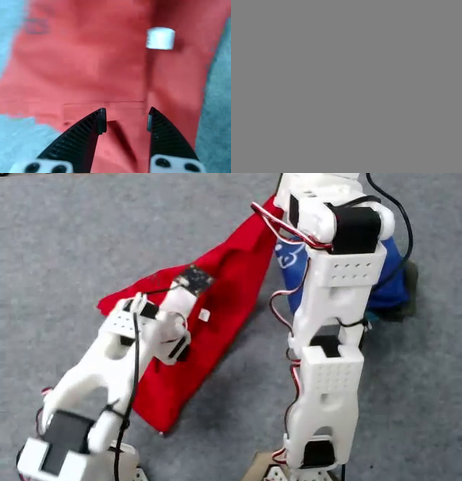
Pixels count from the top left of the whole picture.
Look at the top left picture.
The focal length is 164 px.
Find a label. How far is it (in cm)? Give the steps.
Location: (160, 38)
Opposite edges: (146, 37), (174, 38)
Apparent span = sqrt((174 - 146)**2 + (38 - 37)**2) = 28 px
Real span ~ 2.4 cm
Depth = focal length * real span / apparent span = 164 * 2.4 / 28 = 14.1 cm
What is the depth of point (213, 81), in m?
0.149
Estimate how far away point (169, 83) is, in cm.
15.4
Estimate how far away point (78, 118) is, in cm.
16.7
